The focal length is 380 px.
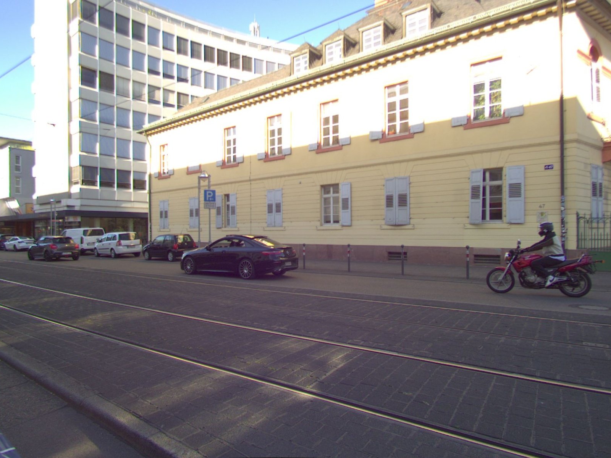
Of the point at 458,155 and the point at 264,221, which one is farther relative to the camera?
the point at 264,221

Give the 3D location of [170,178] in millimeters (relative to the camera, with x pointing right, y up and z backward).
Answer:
(-9662, 3513, -26539)

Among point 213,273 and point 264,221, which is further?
point 264,221

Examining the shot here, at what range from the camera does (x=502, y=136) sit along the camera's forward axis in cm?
1455

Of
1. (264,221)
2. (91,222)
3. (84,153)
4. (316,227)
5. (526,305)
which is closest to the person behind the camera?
(526,305)

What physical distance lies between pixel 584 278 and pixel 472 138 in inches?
309

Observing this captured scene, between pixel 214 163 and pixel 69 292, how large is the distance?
15768mm

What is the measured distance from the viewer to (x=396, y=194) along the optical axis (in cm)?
1672

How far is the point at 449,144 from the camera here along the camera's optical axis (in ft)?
51.2

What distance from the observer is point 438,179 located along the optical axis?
52.0 feet

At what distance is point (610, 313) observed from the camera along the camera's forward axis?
6.60m

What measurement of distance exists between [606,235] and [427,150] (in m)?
7.08

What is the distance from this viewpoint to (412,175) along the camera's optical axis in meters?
16.5

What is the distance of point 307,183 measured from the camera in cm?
1960

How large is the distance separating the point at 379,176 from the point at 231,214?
9699 mm

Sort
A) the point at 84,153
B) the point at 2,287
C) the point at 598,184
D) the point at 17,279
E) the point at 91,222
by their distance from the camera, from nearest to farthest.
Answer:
the point at 2,287
the point at 17,279
the point at 598,184
the point at 84,153
the point at 91,222

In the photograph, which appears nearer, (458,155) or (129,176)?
(458,155)

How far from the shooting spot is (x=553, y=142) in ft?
44.8

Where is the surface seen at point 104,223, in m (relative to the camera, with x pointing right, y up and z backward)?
(-24.11, 0.67, -44.09)

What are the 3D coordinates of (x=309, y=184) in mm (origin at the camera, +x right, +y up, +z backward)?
(202, 2188, -19500)

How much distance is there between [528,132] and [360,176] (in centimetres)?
662

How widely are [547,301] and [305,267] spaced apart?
632 cm

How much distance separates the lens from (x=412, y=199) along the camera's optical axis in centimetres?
1648
